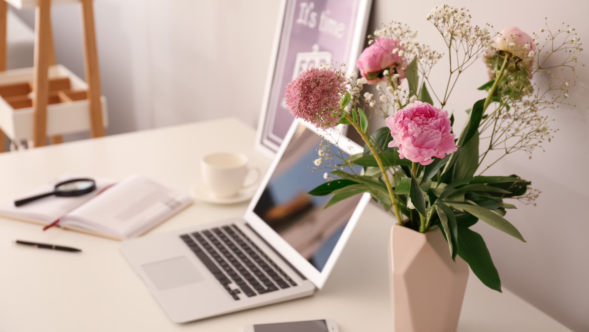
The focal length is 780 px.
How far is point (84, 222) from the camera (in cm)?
139.6
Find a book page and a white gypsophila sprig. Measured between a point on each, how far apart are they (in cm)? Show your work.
Book page: pixel (128, 207), depth ≈ 145.8 cm
White gypsophila sprig: pixel (531, 97), depth ≈ 119.2 cm
Gap across the image ≈ 69.9 cm
Depth gap = 145.8 − 119.2 = 26.6 cm
Distance = √(gap across the image² + depth gap²) = √(69.9² + 26.6²) = 74.8 cm
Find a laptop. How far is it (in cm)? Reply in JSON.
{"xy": [256, 238], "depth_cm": 138.0}
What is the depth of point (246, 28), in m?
1.896
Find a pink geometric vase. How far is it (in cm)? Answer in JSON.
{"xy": [425, 281], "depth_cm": 108.2}
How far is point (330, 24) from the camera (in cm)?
155.3
